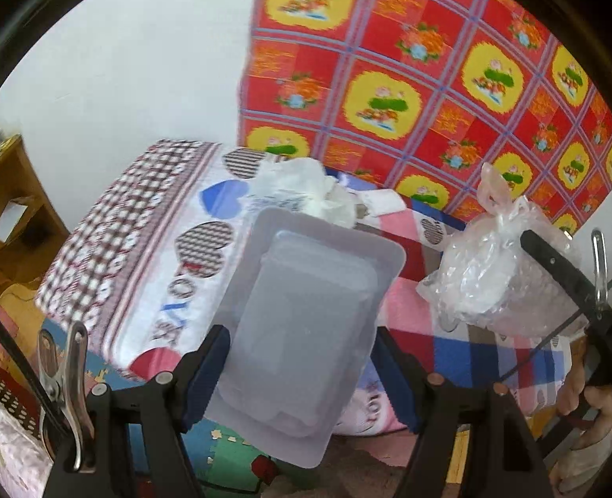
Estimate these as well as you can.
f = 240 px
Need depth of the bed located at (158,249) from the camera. 26.1 centimeters
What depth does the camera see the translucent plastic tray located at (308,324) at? 10.6 centimeters
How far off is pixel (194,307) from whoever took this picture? 23.2 centimeters
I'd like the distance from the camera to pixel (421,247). 36.4 centimeters
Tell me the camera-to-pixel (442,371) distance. 24.4 centimeters
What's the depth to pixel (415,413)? 5.8 centimeters
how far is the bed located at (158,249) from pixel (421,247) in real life 38.6 centimeters
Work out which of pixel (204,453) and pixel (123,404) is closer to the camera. pixel (123,404)
